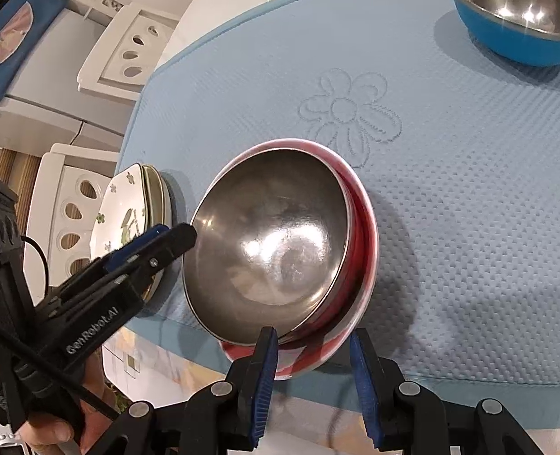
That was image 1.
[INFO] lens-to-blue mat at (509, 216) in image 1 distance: 5.3 in
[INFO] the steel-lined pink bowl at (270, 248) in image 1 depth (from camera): 6.8 in
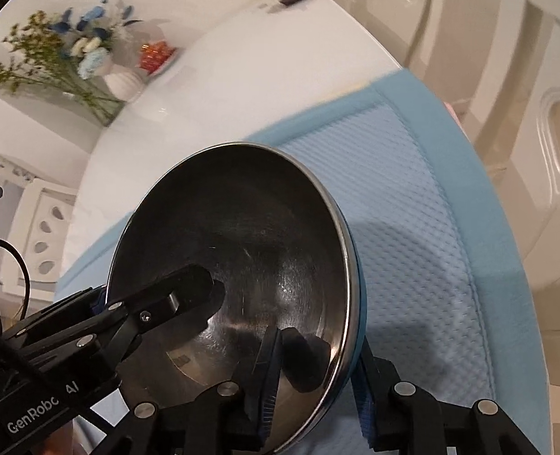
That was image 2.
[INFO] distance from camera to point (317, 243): 4.5 in
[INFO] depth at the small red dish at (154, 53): 23.0 in
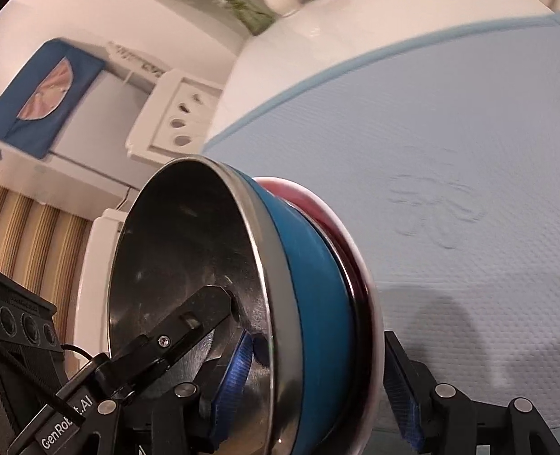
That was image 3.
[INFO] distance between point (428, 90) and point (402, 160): 3.5 in
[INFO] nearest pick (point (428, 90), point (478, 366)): point (478, 366)
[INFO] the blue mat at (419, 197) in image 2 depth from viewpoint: 6.5 in
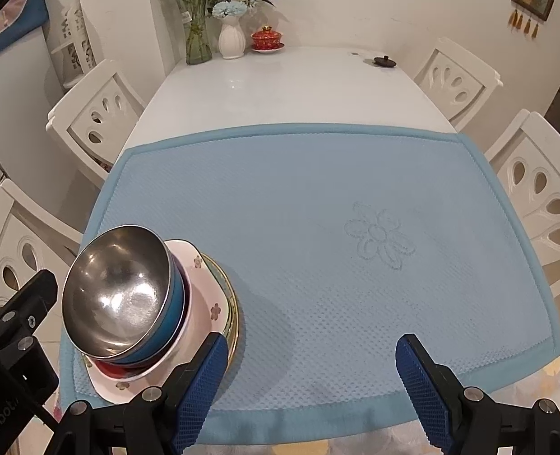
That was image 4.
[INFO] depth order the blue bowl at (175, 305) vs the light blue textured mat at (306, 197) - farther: the light blue textured mat
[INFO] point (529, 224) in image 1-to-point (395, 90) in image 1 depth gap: 2.8 in
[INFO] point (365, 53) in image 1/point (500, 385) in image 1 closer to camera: point (500, 385) in image 1
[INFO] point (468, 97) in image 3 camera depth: 7.6 in
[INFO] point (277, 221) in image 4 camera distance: 14.7 in
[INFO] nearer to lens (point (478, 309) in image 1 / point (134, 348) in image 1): point (478, 309) in image 1
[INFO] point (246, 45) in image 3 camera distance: 29.6 in
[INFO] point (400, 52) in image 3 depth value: 10.6 in
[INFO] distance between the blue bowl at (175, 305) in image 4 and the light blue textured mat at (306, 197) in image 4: 10.0 in
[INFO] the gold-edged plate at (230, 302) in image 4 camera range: 10.4 in
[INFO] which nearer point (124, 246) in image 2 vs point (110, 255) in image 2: point (124, 246) in image 2
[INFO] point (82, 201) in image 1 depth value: 20.1 in
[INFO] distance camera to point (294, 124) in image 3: 13.9 in
